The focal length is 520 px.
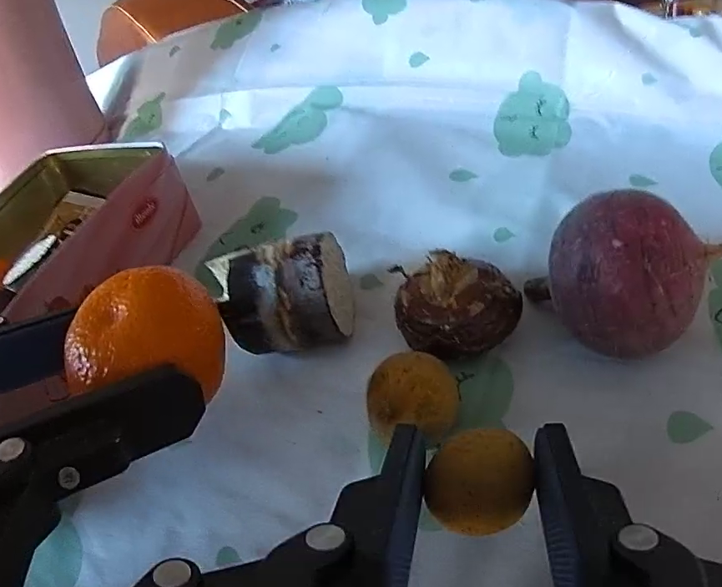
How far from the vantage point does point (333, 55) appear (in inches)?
12.82

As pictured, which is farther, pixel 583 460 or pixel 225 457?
pixel 225 457

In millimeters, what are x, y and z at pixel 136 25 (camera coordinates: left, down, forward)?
(651, -712, 1167)

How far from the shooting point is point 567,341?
15.6 cm

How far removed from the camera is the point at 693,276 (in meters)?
0.121

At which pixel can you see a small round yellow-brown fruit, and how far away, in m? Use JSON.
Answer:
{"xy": [480, 483], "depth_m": 0.103}

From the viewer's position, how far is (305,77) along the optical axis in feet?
1.090

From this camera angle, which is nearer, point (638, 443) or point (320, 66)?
point (638, 443)

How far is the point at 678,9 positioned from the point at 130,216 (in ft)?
6.346

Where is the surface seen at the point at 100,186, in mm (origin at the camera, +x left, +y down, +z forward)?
(170, -67, 293)

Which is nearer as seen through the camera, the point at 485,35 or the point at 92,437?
the point at 92,437

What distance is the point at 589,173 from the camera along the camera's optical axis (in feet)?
0.725

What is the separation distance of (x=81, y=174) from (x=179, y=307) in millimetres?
238

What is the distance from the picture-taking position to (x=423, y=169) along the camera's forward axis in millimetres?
247

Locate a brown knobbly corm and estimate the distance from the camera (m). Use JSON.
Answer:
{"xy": [459, 316], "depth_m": 0.151}

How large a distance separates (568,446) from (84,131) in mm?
435

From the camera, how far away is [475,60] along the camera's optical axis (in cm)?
28.2

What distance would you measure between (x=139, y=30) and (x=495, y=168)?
1.320 metres

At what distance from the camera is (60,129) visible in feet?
1.168

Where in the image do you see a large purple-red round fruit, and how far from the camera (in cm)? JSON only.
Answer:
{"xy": [626, 285], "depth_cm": 12.2}
